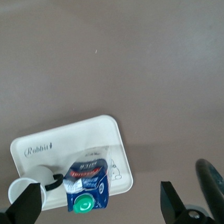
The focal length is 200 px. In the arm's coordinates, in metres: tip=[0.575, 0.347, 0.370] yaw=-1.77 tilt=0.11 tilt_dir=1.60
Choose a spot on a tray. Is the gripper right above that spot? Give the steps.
Tray: at (102, 131)
Where the gripper would land: (123, 114)
Offset right in the picture ≈ -0.055 m
Offset up in the picture ≈ -0.046 m
Picture right, in the arm's axes = (cos(yaw), sin(yaw)) = (cos(-1.77), sin(-1.77)) = (-0.198, -0.980)
Picture up, in the arm's axes = (-sin(yaw), cos(yaw)) = (0.980, -0.198)
Move = offset right × picture right + offset up × picture up = -0.055 × (-0.198, -0.980) + (-0.046) × (0.980, -0.198) = (-0.034, 0.063) m
Target = tip + move = (0.575, 0.347) + (-0.034, 0.063) = (0.541, 0.410) m
Distance to move = √((-0.034)² + 0.063²) = 0.072 m
Lined up (within 0.02 m)? 0.072 ≥ 0.02, so no
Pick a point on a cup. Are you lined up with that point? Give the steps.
Cup: at (37, 175)
Where the gripper would land: (123, 114)
Offset right in the picture ≈ -0.214 m
Offset up in the picture ≈ -0.147 m
Picture right, in the arm's axes = (cos(yaw), sin(yaw)) = (cos(-1.77), sin(-1.77)) = (-0.198, -0.980)
Picture up, in the arm's axes = (-sin(yaw), cos(yaw)) = (0.980, -0.198)
Move = offset right × picture right + offset up × picture up = -0.214 × (-0.198, -0.980) + (-0.147) × (0.980, -0.198) = (-0.102, 0.239) m
Target = tip + move = (0.575, 0.347) + (-0.102, 0.239) = (0.473, 0.586) m
Distance to move = √((-0.102)² + 0.239²) = 0.260 m
Lined up (within 0.02 m)? 0.260 ≥ 0.02, so no
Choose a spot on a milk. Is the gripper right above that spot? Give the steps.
Milk: at (87, 181)
Where the gripper would land: (123, 114)
Offset right in the picture ≈ -0.054 m
Offset up in the picture ≈ -0.090 m
Picture right, in the arm's axes = (cos(yaw), sin(yaw)) = (cos(-1.77), sin(-1.77)) = (-0.198, -0.980)
Picture up, in the arm's axes = (-sin(yaw), cos(yaw)) = (0.980, -0.198)
Move = offset right × picture right + offset up × picture up = -0.054 × (-0.198, -0.980) + (-0.090) × (0.980, -0.198) = (-0.078, 0.071) m
Target = tip + move = (0.575, 0.347) + (-0.078, 0.071) = (0.497, 0.418) m
Distance to move = √((-0.078)² + 0.071²) = 0.105 m
Lined up (within 0.02 m)? 0.105 ≥ 0.02, so no
